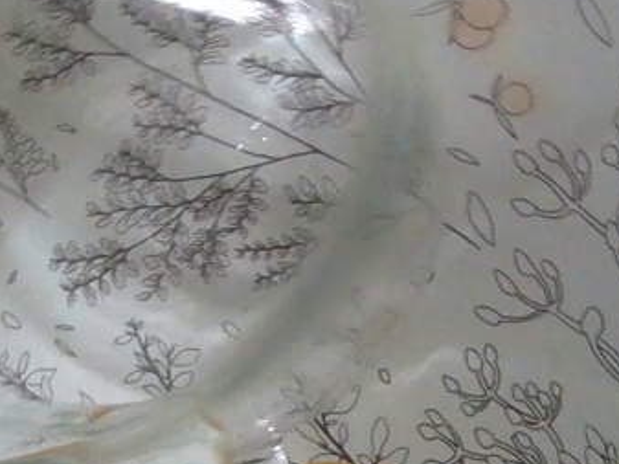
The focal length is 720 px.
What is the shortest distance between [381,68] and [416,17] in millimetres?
13

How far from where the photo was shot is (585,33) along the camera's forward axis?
155mm

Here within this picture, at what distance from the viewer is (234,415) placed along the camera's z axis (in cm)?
15.0

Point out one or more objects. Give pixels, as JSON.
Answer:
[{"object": "clear glass vessel", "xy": [76, 153]}]

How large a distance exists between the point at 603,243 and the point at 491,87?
3.8cm

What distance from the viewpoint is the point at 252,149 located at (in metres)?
0.155

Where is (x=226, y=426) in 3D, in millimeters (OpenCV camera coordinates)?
(-18, 41, 150)

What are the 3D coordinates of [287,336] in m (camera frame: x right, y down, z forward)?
(-0.005, 0.022, 0.152)

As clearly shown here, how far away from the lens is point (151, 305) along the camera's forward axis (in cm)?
15.3

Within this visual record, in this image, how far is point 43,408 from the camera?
152mm

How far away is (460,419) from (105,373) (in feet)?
0.244

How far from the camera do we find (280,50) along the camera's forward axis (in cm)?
15.6

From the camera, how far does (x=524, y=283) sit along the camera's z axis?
151 mm

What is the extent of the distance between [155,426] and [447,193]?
7.8cm

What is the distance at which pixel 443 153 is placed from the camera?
0.154 metres
